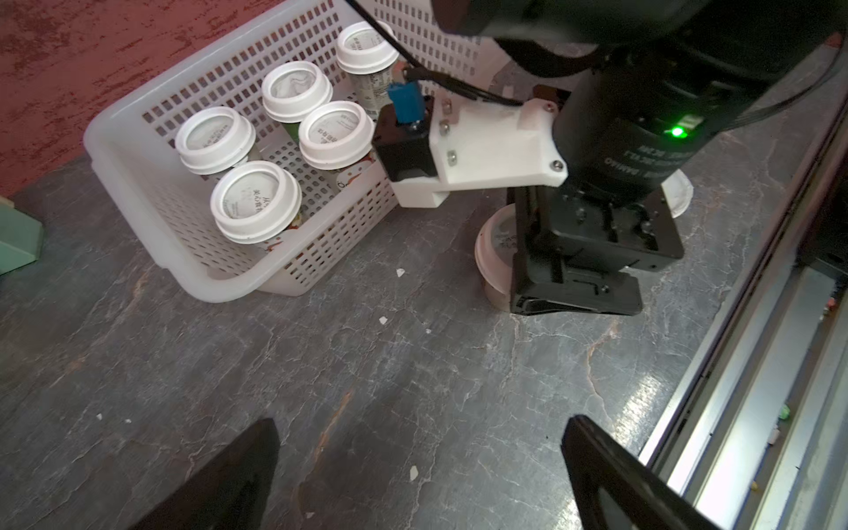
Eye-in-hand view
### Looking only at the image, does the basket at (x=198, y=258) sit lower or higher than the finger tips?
higher

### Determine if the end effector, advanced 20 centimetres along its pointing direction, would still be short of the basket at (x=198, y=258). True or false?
false

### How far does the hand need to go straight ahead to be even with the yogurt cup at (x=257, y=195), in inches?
roughly 7.7 inches

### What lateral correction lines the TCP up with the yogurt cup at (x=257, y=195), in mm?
left by 144 millimetres

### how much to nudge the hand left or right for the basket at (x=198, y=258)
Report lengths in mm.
left by 157 millimetres

